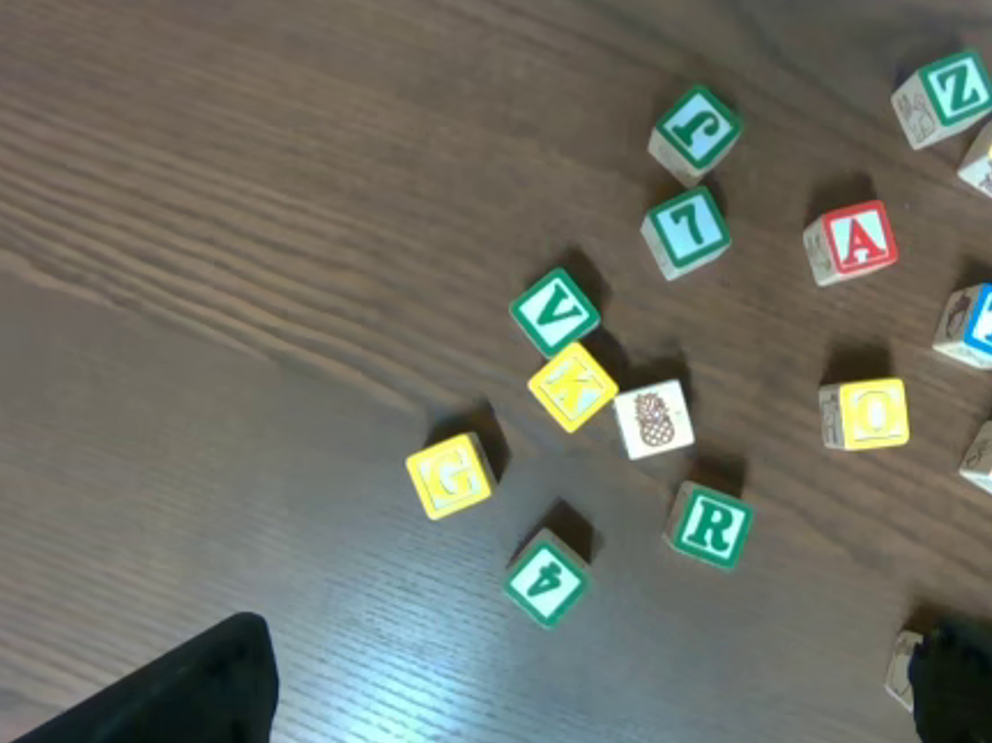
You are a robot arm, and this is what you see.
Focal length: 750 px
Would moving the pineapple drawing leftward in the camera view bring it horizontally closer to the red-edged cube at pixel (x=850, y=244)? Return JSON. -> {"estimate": "no"}
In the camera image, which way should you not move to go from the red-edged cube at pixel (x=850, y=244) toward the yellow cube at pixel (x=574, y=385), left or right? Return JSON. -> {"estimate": "right"}
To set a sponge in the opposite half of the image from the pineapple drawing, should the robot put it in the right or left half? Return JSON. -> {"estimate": "left"}
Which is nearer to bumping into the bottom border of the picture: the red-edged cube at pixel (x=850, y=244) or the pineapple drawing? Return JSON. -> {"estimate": "the pineapple drawing"}
